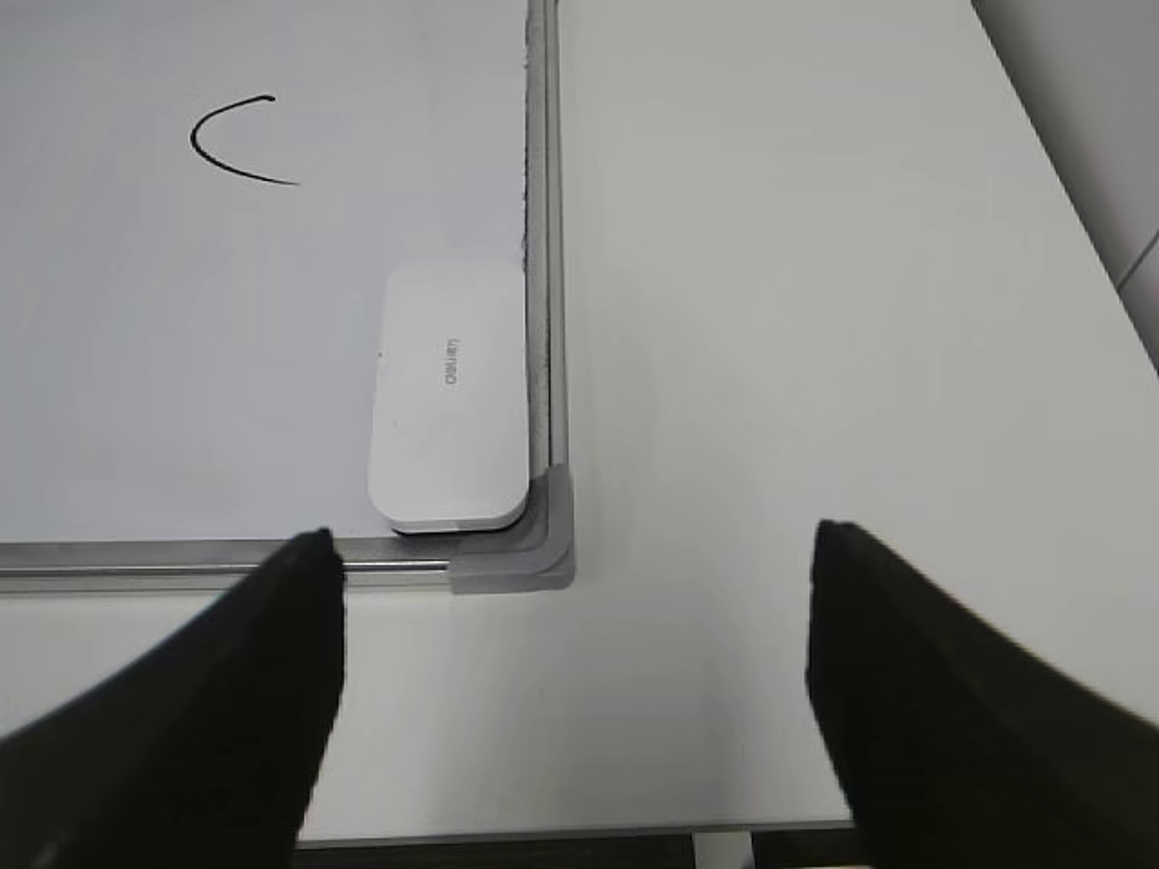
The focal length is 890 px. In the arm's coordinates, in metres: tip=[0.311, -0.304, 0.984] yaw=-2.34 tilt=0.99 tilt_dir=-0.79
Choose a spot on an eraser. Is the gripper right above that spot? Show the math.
Eraser: at (450, 397)
Spot straight below the gripper: (548, 809)
Error right in the picture: about -0.041 m
Error up in the picture: about 0.160 m
Picture right, in the arm's axes = (cos(yaw), sin(yaw)) = (cos(-2.34), sin(-2.34)) = (-0.696, -0.718)
Picture up, in the arm's axes = (-sin(yaw), cos(yaw)) = (0.718, -0.696)
Move = error right * picture right + error up * picture up = -0.041 * (-0.696, -0.718) + 0.160 * (0.718, -0.696) = (0.143, -0.082) m
New position = tip + move = (0.311, -0.304) + (0.143, -0.082) = (0.454, -0.386) m
Length of the move = sqrt(0.143^2 + (-0.082)^2) = 0.165 m
Lined up (within 0.02 m)? 0.165 >= 0.02, so no
